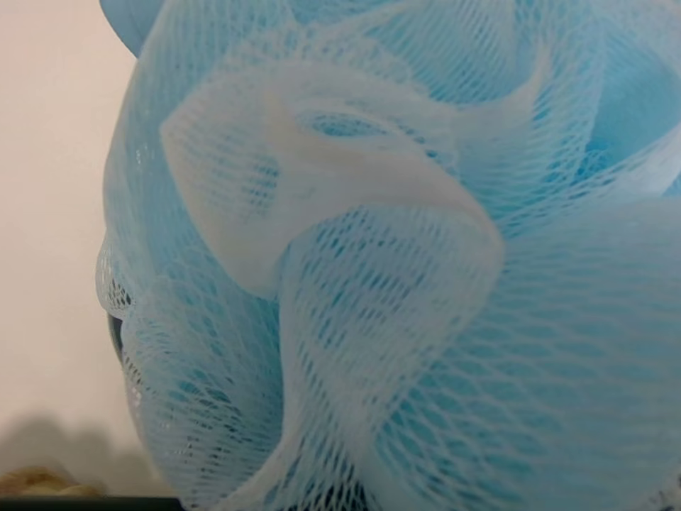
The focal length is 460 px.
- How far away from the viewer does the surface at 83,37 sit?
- 19.0 cm
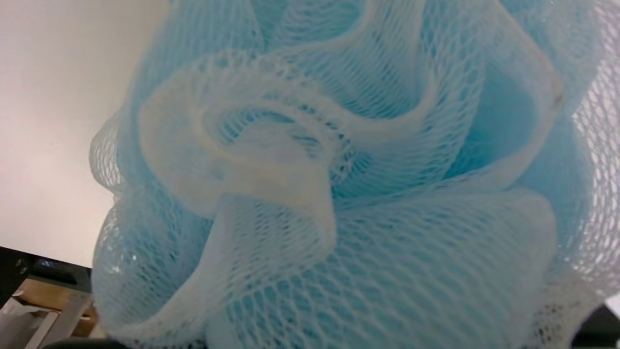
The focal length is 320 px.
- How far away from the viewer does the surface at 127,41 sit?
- 11.5 cm
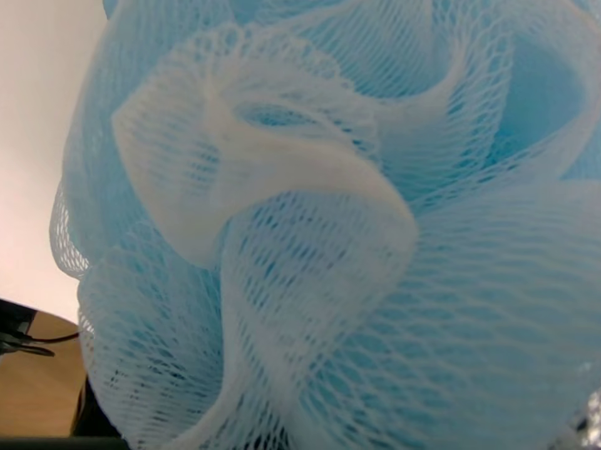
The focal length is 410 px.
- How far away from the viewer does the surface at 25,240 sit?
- 23.1 cm
